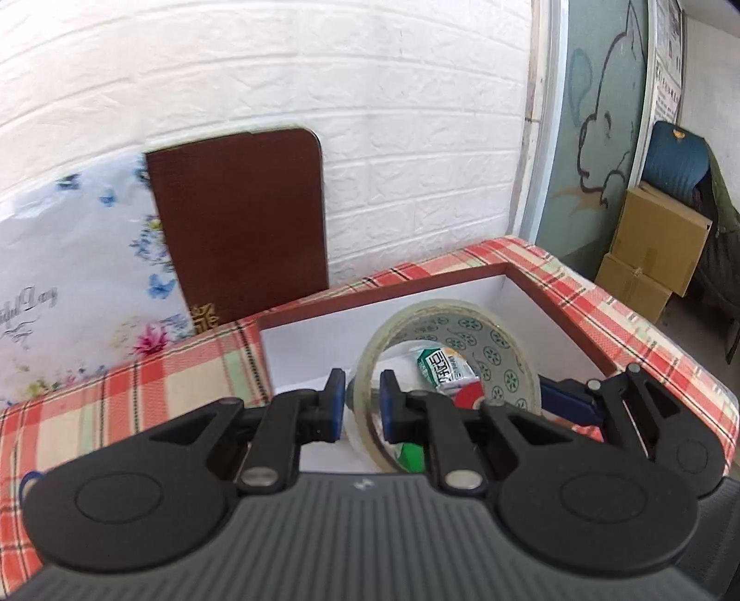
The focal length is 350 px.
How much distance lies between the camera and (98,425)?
0.281 metres

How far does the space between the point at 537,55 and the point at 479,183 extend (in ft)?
1.019

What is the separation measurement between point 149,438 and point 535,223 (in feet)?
2.703

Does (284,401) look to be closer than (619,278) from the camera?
Yes

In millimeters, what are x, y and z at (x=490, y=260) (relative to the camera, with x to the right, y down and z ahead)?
(222, -65, 561)

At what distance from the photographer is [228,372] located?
0.359m

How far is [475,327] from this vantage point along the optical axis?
151mm

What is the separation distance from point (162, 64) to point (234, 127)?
0.117m

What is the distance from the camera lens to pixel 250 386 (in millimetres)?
347

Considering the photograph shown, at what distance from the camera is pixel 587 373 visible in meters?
0.269

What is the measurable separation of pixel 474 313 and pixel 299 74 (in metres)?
0.355

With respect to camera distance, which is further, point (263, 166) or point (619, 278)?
point (619, 278)

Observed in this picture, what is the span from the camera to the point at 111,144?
26.6cm

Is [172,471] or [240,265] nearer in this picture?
[172,471]

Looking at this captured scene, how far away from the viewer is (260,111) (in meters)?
0.343

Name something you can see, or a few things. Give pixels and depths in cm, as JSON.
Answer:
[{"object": "green-white packet", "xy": [444, 365], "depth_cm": 33.8}, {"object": "open brown box", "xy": [379, 296], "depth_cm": 32.1}]

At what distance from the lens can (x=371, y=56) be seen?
37.1cm

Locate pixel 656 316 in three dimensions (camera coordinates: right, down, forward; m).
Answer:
(1.080, 0.068, 0.909)
